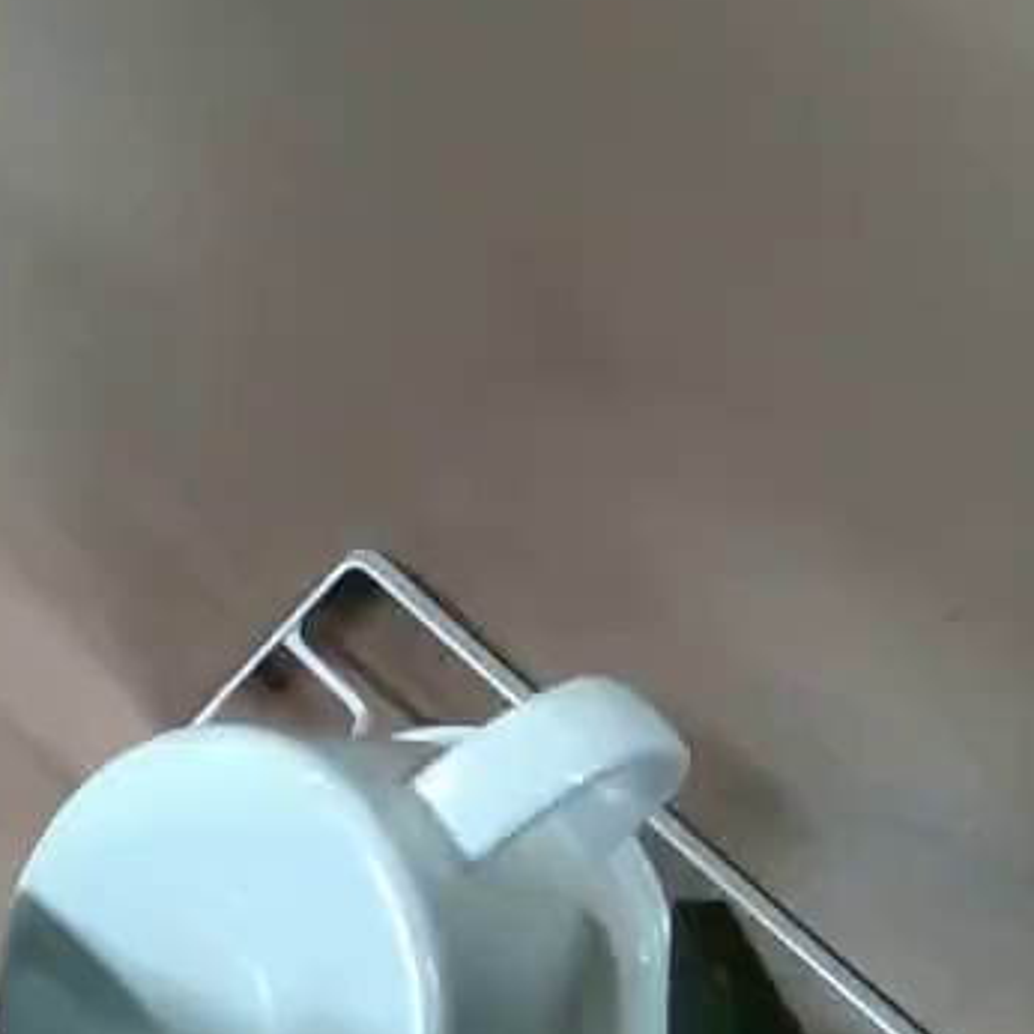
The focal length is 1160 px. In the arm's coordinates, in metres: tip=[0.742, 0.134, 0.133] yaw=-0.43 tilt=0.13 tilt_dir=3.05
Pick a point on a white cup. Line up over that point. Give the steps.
White cup: pixel (336, 987)
Going straight down, the gripper lands at: (335, 918)
Error right in the image ~ 0.007 m
Error up in the image ~ 0.009 m (as if seen from straight overhead; perspective puts the point's pixel below the landing spot)
Image right, in the arm's axes = (cos(yaw), sin(yaw)) = (cos(-0.43), sin(-0.43)) = (0.909, -0.417)
Image up, in the arm's axes = (-sin(yaw), cos(yaw)) = (0.417, 0.909)
Move = error right * image right + error up * image up = 0.007 * (0.909, -0.417) + 0.009 * (0.417, 0.909) = (0.010, 0.005) m
Target = tip + move = (0.742, 0.134) + (0.010, 0.005) = (0.752, 0.139) m
Distance to move = sqrt(0.010**2 + 0.005**2) = 0.011 m
Lined up already (within 0.02 m)? 0.011 < 0.02, so yes
